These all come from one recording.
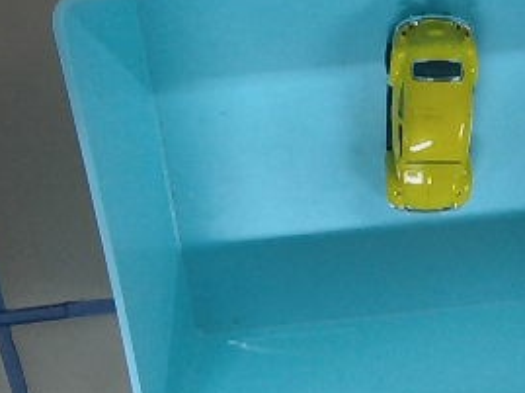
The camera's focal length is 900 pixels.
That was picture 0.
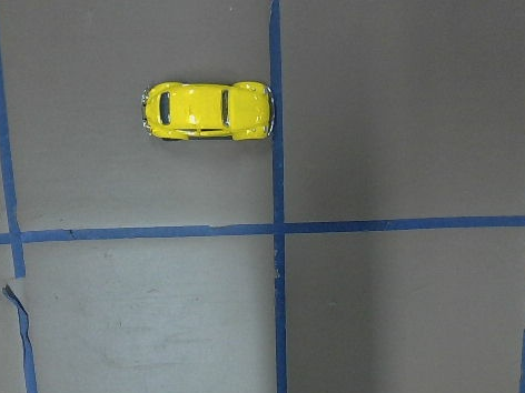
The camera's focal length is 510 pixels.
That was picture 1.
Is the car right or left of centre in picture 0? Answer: right
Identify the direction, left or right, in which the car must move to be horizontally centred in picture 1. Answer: right
